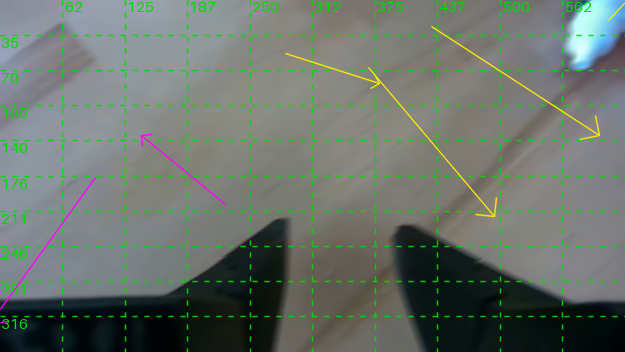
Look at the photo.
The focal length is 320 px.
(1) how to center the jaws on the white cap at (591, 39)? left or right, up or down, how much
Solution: right: 9.7 cm, up: 6.5 cm
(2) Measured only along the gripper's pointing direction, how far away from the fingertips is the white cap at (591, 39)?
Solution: 3.7 cm
